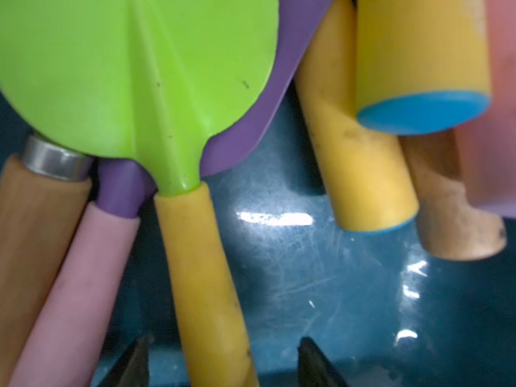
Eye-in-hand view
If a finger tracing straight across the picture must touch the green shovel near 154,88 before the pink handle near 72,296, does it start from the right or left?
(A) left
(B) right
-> B
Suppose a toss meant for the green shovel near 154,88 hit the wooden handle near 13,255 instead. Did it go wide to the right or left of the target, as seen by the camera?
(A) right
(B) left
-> B
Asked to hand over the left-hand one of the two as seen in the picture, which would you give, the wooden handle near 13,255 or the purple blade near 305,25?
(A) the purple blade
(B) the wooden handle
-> B
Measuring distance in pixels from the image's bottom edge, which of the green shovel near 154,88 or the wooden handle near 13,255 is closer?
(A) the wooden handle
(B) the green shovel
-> A
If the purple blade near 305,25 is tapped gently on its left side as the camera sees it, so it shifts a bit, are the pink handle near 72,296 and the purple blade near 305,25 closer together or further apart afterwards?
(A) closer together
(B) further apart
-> B
